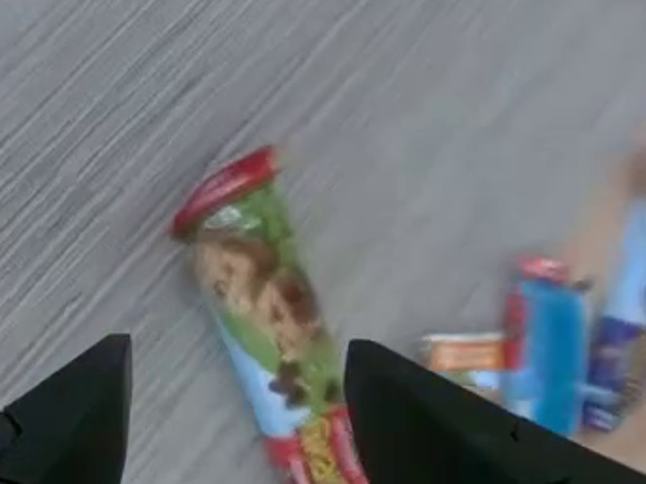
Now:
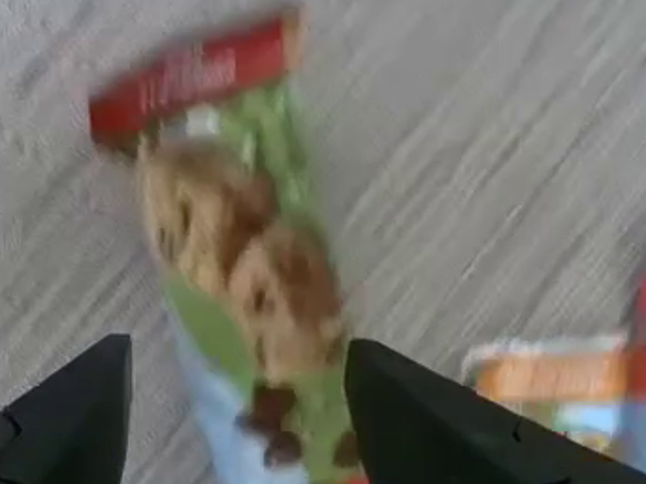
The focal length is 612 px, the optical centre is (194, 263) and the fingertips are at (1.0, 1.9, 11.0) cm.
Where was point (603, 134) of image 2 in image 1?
[480, 209]
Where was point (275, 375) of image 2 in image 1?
[289, 356]
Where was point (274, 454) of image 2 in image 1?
[292, 403]
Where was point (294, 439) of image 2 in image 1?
[302, 391]
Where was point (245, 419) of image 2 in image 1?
[274, 383]
